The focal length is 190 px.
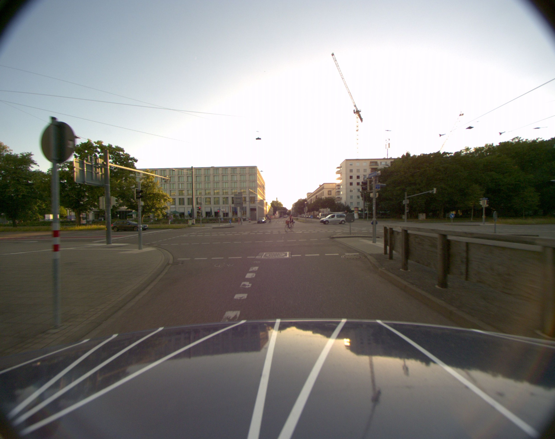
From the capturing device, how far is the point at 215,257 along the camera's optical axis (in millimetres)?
8423

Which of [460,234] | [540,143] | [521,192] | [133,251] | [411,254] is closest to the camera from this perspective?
[411,254]

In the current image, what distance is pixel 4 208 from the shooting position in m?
37.4

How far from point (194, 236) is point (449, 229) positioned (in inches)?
957

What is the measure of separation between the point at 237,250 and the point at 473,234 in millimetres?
16821

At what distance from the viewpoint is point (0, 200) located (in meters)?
36.8

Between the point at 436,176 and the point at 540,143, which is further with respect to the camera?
the point at 540,143

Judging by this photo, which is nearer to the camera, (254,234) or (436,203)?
(254,234)

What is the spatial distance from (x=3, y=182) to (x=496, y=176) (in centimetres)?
9933

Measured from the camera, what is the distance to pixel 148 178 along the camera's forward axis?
122ft

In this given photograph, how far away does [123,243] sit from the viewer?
49.3 feet

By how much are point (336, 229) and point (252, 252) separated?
13.4 m

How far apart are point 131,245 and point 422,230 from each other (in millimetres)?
23845

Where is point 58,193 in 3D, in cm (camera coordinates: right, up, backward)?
(-3992, 509, -3532)

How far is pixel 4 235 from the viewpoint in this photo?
934 inches

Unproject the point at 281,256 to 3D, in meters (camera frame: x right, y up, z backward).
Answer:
(0.14, -1.40, -7.97)

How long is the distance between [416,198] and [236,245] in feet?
149

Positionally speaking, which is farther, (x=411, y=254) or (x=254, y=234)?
(x=254, y=234)

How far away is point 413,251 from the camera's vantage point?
436 cm

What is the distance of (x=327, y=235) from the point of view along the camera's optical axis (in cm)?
1470

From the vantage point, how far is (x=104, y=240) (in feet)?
55.6

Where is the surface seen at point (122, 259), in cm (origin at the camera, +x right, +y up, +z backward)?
(-653, -159, -814)

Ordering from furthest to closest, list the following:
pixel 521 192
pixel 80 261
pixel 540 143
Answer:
pixel 540 143 > pixel 521 192 > pixel 80 261
